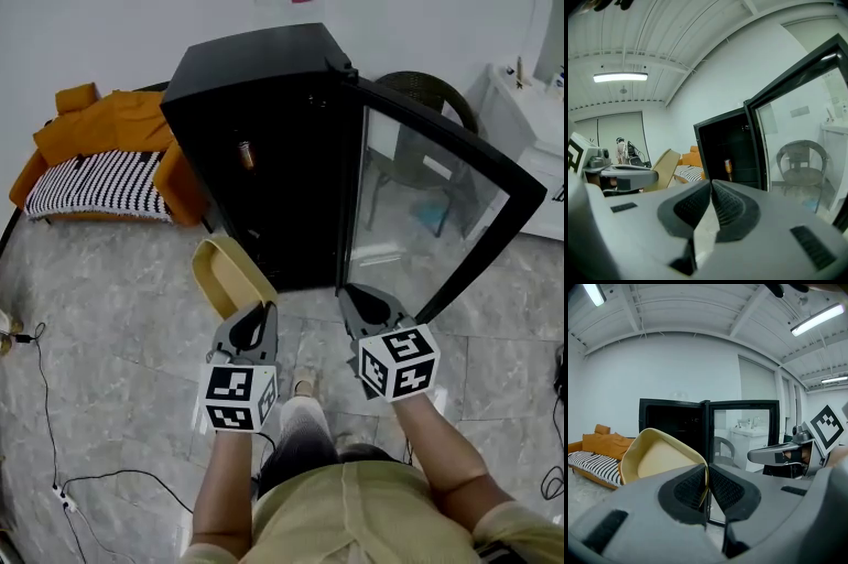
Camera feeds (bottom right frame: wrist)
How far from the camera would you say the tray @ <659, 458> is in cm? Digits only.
13.6
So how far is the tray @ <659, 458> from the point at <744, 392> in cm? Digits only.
187.4
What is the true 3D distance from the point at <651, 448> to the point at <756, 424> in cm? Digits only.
43.5
